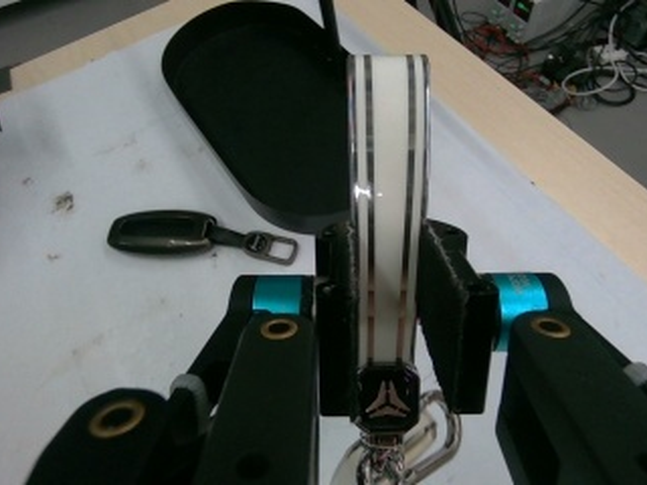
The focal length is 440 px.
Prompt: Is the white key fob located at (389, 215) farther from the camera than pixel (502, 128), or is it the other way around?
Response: Pixel (502, 128).

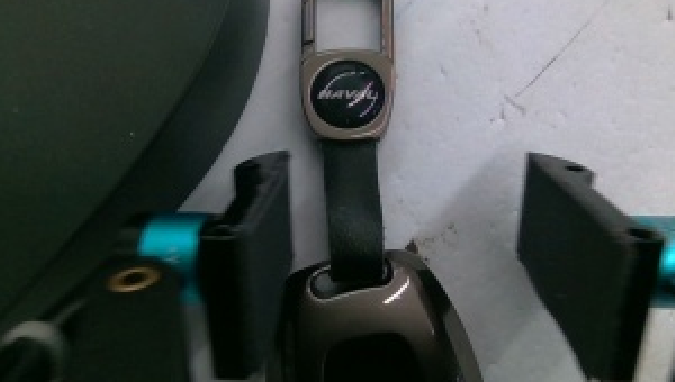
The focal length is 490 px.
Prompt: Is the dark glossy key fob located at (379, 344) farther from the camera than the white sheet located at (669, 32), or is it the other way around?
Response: The white sheet.

